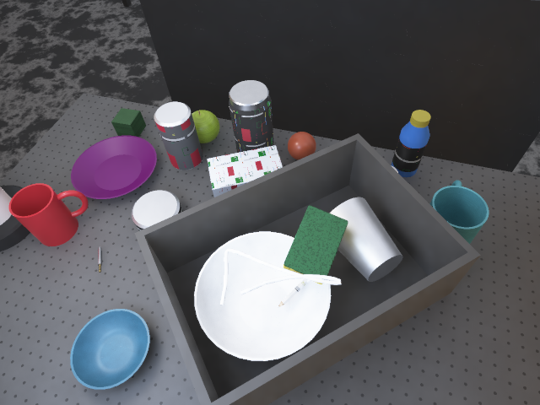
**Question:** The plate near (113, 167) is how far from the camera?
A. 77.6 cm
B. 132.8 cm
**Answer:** A

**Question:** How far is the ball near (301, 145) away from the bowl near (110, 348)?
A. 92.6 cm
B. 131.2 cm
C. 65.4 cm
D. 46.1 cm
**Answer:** D

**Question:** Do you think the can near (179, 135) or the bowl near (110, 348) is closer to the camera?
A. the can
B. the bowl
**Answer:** B

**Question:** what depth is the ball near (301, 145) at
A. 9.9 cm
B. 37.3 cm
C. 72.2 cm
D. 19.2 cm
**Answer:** C

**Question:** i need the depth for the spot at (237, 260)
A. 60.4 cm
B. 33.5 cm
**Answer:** A

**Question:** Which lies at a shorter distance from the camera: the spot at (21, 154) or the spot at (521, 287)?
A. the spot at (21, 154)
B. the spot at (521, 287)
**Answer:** B

